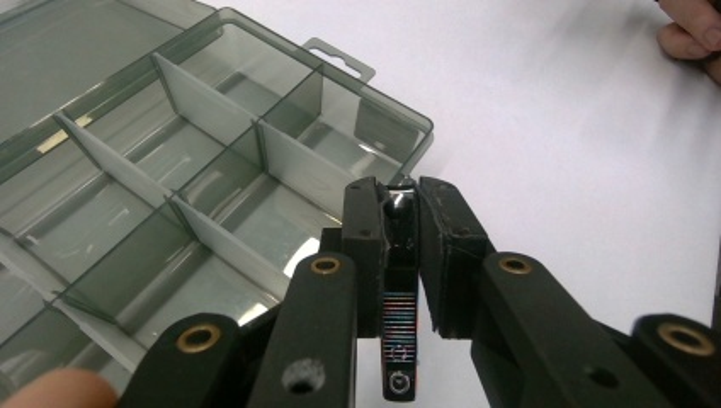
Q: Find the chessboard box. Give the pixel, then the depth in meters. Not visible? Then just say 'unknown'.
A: unknown
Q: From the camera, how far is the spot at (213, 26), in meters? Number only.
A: 0.195
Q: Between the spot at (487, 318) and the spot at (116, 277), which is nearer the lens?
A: spot at (487, 318)
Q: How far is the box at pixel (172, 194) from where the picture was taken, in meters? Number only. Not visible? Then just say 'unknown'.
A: 0.139
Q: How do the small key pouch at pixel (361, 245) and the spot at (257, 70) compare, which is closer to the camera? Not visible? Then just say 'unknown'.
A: unknown
